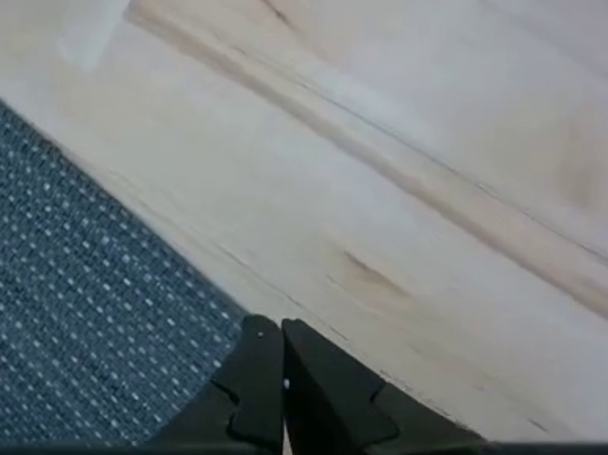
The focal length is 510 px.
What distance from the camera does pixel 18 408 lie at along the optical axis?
17.2 cm

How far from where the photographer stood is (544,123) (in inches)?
5.74

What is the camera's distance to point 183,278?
162 millimetres

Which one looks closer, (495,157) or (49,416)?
(495,157)

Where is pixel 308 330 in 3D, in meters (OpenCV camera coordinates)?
(0.001, 0.020, 0.099)

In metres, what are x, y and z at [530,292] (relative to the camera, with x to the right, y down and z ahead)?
(0.059, 0.018, 0.144)

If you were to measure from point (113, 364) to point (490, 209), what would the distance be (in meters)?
0.13

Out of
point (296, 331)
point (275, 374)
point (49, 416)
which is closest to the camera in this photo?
point (275, 374)

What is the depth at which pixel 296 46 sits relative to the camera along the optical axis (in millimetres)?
159

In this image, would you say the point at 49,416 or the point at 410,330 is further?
the point at 49,416

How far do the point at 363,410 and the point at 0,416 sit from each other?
16.7 cm

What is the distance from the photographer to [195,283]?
0.530 ft

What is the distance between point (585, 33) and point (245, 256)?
109 millimetres

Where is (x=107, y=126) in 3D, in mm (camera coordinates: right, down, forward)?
(-68, -35, 170)

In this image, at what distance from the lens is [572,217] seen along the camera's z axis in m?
0.14

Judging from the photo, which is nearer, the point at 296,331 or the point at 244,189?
the point at 296,331

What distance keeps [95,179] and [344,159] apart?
0.281 feet

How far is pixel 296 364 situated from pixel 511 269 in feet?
0.28

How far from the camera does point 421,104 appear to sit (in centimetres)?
15.2

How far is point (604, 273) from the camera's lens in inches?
5.58

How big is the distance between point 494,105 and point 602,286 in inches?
2.16

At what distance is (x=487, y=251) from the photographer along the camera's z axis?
147mm

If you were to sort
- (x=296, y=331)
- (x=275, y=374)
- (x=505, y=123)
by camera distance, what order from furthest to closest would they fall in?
1. (x=505, y=123)
2. (x=296, y=331)
3. (x=275, y=374)
